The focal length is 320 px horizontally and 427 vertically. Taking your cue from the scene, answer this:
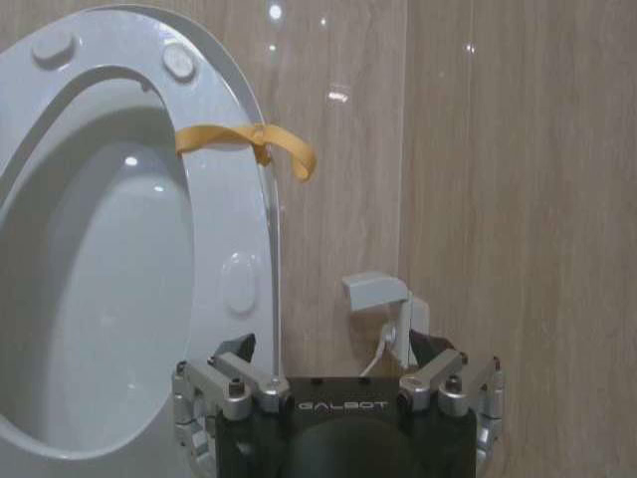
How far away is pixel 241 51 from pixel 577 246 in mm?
658

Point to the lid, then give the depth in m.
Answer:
[214, 190], 0.335 m

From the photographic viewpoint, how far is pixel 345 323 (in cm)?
73.5

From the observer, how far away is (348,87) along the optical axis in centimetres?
74.7

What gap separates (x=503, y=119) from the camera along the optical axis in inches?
19.36

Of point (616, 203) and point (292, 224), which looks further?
point (292, 224)

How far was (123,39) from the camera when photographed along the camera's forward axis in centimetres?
35.9

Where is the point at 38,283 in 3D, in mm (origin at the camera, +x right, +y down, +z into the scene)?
(-313, 35, 356)

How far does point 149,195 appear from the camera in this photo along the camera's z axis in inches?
15.54

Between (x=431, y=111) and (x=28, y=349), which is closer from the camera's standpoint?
(x=28, y=349)

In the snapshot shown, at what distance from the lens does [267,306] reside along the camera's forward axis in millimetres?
316

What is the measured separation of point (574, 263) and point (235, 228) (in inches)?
15.26

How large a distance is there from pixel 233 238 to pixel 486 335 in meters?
0.383

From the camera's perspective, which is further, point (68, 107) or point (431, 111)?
point (431, 111)

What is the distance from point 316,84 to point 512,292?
512 mm

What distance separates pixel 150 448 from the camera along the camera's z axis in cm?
30.6

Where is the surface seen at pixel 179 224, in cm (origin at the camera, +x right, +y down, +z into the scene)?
(-17.4, -1.6, 39.7)

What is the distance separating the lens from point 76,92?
355 mm
